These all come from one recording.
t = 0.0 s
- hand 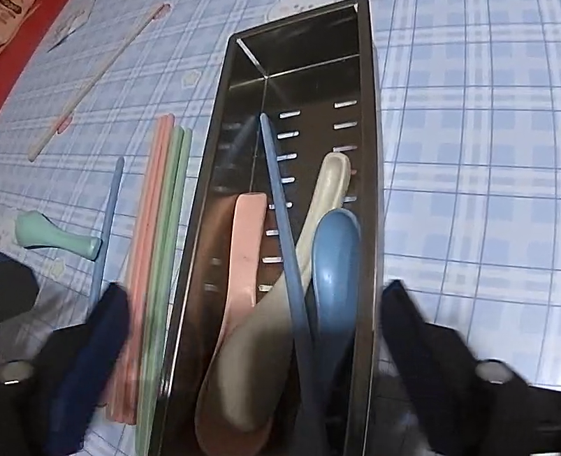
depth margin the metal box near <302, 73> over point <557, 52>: 0.08 m
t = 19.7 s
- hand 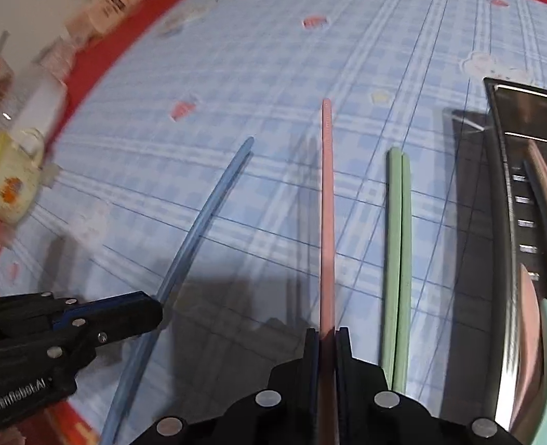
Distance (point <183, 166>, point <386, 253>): 0.17 m
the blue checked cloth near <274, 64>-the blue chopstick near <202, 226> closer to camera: the blue chopstick
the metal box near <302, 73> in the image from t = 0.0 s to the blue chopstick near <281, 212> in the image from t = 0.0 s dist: 0.11 m
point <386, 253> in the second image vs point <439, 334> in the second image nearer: point <439, 334> in the second image
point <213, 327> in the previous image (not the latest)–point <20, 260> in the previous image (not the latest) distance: 0.25 m
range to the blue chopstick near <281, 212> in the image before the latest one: 0.22 m
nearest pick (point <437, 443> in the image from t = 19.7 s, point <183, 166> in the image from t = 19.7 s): point <437, 443> in the image from t = 19.7 s
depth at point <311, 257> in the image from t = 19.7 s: 0.18 m
